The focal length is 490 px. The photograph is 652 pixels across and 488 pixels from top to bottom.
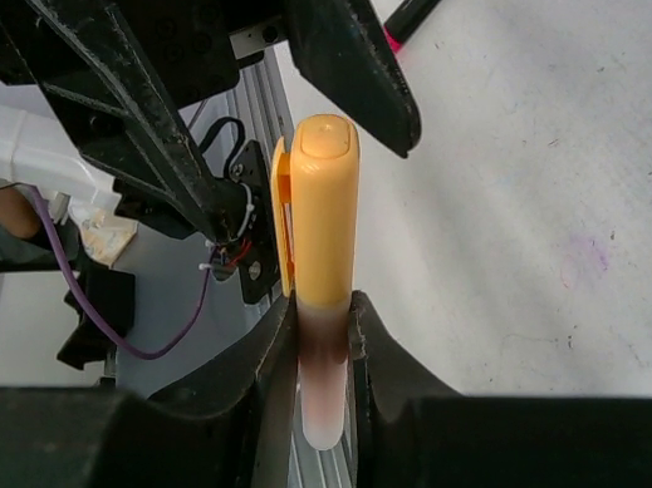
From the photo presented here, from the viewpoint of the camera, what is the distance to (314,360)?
0.137 meters

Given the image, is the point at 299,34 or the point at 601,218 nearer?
the point at 299,34

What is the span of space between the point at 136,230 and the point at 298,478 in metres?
0.677

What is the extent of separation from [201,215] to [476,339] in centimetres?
21.7

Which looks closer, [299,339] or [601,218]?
[299,339]

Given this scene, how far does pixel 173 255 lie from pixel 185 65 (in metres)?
0.618

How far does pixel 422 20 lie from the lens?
1.295ft

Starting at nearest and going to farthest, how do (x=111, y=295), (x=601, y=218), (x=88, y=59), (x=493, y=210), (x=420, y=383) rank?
(x=420, y=383) < (x=88, y=59) < (x=601, y=218) < (x=493, y=210) < (x=111, y=295)

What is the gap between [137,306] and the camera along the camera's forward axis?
2.765 ft

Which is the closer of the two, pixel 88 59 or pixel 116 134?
pixel 88 59

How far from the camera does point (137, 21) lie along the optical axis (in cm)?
15.4

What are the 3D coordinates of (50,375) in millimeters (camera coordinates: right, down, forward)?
(-1251, 601, 2270)

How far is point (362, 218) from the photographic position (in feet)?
1.323

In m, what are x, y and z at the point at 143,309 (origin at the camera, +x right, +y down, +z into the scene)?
(-0.297, 0.107, 0.814)

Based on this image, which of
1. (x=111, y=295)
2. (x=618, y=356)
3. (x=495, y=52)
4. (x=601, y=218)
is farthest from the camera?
(x=111, y=295)

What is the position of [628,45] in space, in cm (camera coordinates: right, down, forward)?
(16.0, -10.5, 25.2)

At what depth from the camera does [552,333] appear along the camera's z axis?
25.2cm

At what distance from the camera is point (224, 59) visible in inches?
6.76

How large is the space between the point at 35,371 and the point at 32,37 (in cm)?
252.2

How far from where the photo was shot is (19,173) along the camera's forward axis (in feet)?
1.348

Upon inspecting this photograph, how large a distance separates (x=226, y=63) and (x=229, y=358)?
11.7 centimetres

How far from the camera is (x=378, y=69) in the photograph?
124 millimetres

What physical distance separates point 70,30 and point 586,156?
9.66 inches
